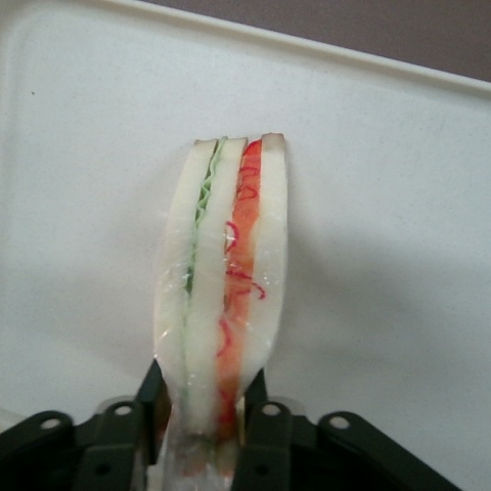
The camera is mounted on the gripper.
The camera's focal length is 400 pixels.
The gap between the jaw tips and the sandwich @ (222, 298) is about 4.2 centimeters.
